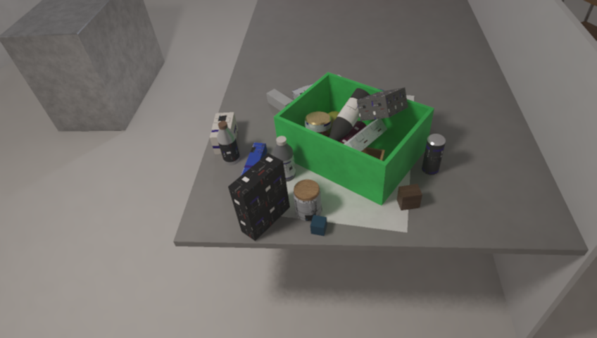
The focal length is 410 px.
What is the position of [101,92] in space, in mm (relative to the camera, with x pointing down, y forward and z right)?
(-445, 2392, -1147)

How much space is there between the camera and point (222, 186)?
1.340m

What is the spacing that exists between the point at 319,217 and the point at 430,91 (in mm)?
779

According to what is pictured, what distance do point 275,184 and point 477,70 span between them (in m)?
1.068

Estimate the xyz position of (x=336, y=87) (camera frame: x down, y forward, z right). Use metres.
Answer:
(-0.289, 1.459, 0.136)

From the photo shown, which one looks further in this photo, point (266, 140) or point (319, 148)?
point (266, 140)

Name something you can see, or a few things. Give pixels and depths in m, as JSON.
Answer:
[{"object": "block", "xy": [278, 99], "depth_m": 1.577}, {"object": "box", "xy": [382, 104], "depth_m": 1.188}, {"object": "can", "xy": [433, 154], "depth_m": 1.235}]

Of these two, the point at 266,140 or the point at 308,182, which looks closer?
the point at 308,182

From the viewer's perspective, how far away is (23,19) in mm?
2317

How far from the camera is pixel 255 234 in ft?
3.805

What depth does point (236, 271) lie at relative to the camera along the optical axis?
181.8 cm

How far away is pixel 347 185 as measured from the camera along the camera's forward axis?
127.7 cm

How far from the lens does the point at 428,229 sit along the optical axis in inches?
45.68

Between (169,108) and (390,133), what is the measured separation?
1775 millimetres

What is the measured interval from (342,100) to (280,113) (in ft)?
0.933

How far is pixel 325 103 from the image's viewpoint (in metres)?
1.510

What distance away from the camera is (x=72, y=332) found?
167.9 centimetres

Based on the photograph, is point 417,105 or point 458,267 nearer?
point 417,105
